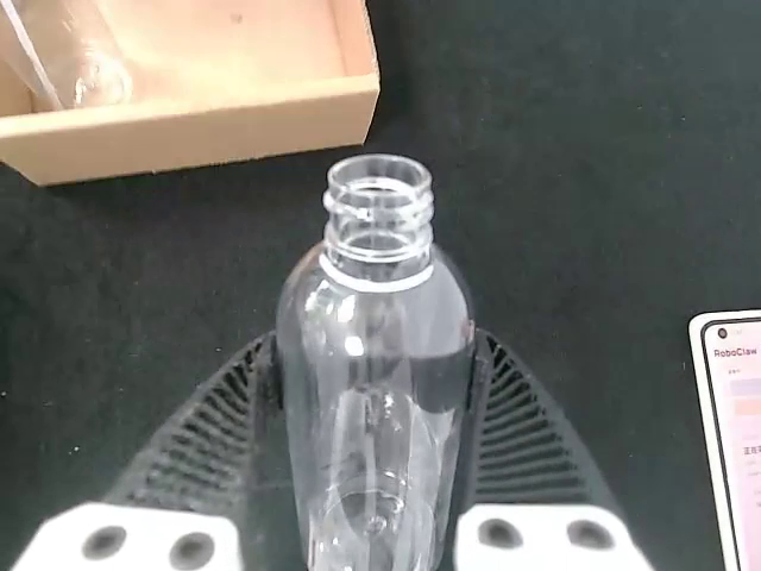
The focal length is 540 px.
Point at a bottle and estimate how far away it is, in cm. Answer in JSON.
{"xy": [376, 321], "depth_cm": 10.9}
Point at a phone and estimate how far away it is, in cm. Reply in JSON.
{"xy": [725, 339], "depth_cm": 26.8}
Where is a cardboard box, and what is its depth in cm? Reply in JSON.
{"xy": [241, 80], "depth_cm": 26.9}
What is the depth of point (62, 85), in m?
0.257
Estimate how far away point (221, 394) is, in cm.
10.9
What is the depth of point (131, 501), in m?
0.083
